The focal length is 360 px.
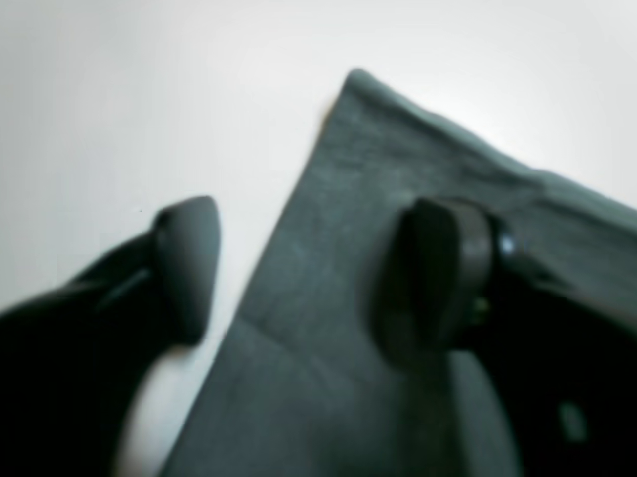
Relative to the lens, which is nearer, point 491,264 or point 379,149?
point 491,264

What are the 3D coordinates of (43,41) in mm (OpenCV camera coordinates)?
(-113, -81, 147)

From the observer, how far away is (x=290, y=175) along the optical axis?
0.424 ft

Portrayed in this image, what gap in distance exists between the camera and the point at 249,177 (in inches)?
5.11

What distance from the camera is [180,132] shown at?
136mm

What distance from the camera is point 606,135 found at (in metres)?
0.13

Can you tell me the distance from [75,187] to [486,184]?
146 mm

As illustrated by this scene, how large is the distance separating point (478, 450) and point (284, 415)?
56 mm

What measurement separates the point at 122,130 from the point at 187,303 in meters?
0.09

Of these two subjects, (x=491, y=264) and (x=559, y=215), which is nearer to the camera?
(x=491, y=264)

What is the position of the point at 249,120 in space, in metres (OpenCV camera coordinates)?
(-0.026, -0.044, 0.136)

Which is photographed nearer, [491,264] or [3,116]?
[491,264]

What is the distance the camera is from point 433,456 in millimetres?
102

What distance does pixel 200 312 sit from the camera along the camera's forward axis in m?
0.10

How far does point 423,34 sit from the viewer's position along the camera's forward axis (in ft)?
0.47

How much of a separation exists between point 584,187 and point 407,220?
6.2 cm

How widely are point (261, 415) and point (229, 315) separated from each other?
0.100ft

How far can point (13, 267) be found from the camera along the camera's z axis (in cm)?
12.5

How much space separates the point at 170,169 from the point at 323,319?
0.257ft

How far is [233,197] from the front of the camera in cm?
12.8

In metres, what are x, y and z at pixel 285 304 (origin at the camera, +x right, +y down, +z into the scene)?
(-0.010, 0.020, 0.110)
